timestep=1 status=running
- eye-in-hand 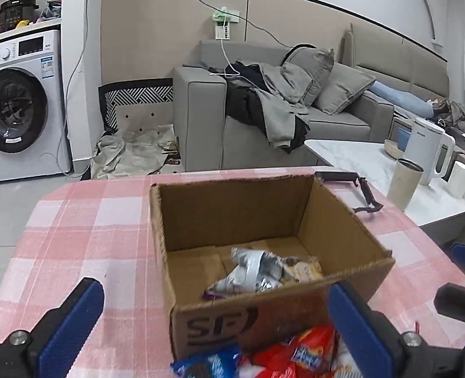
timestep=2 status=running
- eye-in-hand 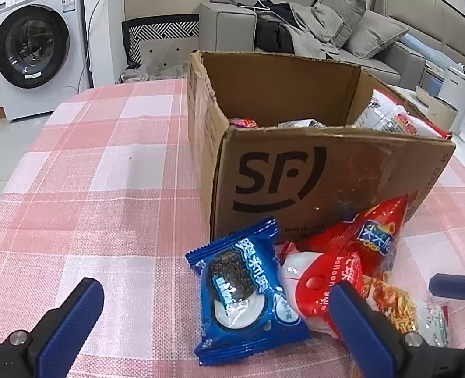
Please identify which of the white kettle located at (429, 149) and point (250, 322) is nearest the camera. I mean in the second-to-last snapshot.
Point (250, 322)
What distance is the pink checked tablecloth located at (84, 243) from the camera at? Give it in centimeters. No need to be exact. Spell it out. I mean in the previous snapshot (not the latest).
Forty-three centimetres
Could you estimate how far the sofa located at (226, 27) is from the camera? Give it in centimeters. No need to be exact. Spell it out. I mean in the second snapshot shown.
One hundred sixty-one centimetres
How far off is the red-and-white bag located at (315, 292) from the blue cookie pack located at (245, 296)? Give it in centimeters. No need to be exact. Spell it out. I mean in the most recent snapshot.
Five centimetres
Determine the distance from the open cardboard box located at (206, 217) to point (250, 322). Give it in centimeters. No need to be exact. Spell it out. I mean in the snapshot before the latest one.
Twenty centimetres
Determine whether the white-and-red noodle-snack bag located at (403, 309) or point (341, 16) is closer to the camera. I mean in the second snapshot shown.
The white-and-red noodle-snack bag located at (403, 309)
